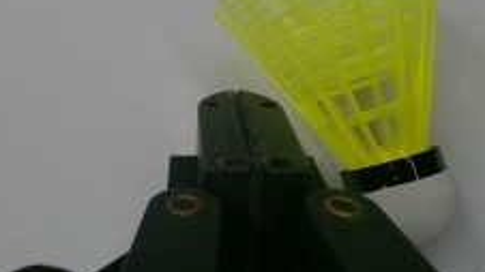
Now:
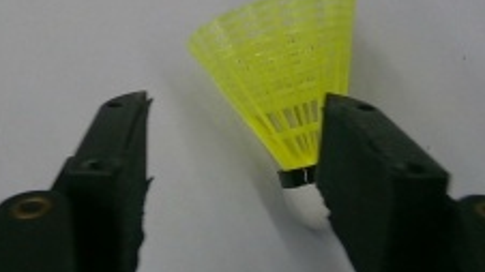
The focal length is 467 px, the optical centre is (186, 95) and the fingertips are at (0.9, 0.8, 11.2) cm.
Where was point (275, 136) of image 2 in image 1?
[340, 122]
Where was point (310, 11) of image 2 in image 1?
out of view
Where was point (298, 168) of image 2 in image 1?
[373, 165]
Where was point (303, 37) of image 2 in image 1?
out of view
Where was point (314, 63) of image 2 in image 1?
[393, 19]
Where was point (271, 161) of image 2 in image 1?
[328, 160]
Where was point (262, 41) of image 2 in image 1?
out of view
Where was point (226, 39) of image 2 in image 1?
out of view
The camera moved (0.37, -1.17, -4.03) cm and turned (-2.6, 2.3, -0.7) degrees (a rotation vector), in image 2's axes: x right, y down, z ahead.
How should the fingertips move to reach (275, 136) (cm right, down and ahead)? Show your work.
Match in image 1: (340, 122)
Lens distortion: small
With the camera's turn undone = (340, 122) rotated by (2.6, -2.3, 0.7) degrees = (319, 102)
Disparity in x = 319 - 275 = 44 px
Pixels from centre = 319 - 186 = 133 px
Depth = (focal length · move right - pixels from centre · move ahead) / disparity = (467 · 0.37 - 133 · (-4.03)) / 44 = (172.79 - (-535.99)) / 44 = 708.78 / 44 = 16.1 cm
Right of the camera = (x - centre x) · depth / focal length = (275 - 186) · 16.1 / 467 = 3.1 cm
Down from the camera = (y - centre y) · depth / focal length = (136 - 95) · 16.1 / 467 = 1.4 cm
From the fingertips = (right, down, depth) - fingertips = (3.1, 1.4, 16.1) - (0.9, 0.8, 11.2) = (2.2, 0.6, 4.9) cm
Is that point where the fingertips would close? no
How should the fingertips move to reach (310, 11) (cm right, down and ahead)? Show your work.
Match in image 1: out of view, so can't triangulate
Depth by eye ≈ 14.9 cm
Right of the camera = (x - centre x) · depth / focal length = (310 - 186) · 14.9 / 467 = 4.0 cm
Down from the camera = (y - centre y) · depth / focal length = (11 - 95) · 14.9 / 467 = -2.7 cm
From the fingertips = (right, down, depth) - fingertips = (4.0, -2.7, 14.9) - (0.9, 0.8, 11.2) = (3.1, -3.5, 3.7) cm
Is that point where the fingertips would close? no
